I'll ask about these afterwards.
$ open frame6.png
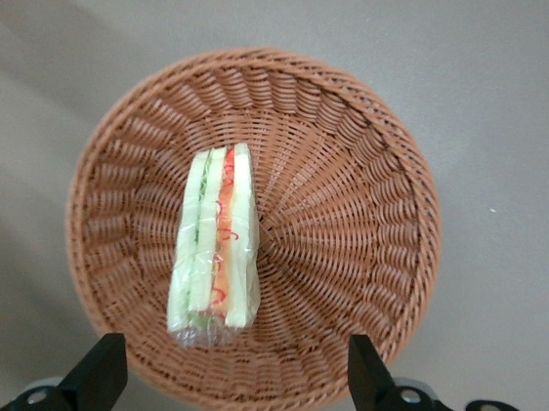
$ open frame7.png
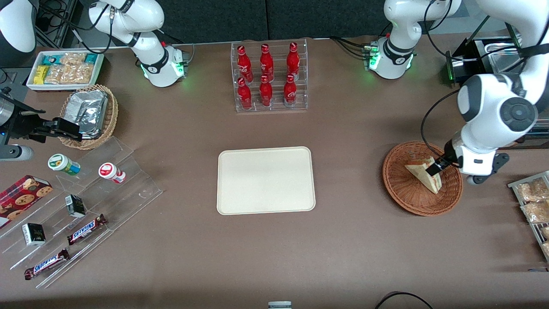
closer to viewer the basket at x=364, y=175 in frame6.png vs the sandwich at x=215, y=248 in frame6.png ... the sandwich
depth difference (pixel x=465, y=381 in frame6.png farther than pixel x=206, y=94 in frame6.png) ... 1.8 inches
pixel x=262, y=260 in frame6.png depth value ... 13.1 inches
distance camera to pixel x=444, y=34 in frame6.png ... 12.4 inches
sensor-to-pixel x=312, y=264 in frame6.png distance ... 12.9 inches
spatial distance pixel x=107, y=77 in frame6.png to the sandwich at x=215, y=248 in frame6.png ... 7.9 inches
